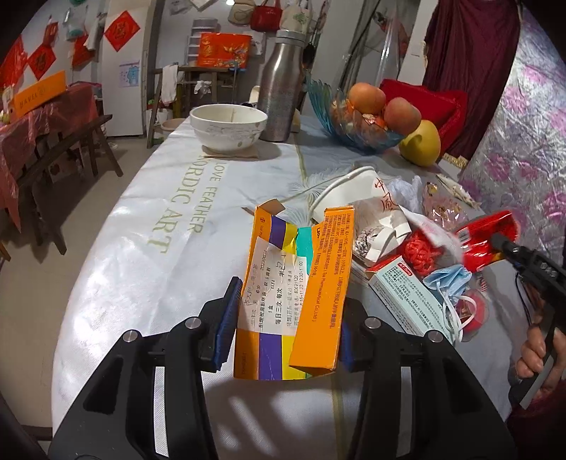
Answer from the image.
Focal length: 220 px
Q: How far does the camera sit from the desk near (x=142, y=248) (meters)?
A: ~0.154 metres
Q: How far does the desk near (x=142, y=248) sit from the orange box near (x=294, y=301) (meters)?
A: ~0.132 metres
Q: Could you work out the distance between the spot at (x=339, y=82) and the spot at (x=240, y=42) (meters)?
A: ~1.017 metres
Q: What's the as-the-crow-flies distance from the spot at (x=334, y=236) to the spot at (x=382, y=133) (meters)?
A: ~0.357 metres
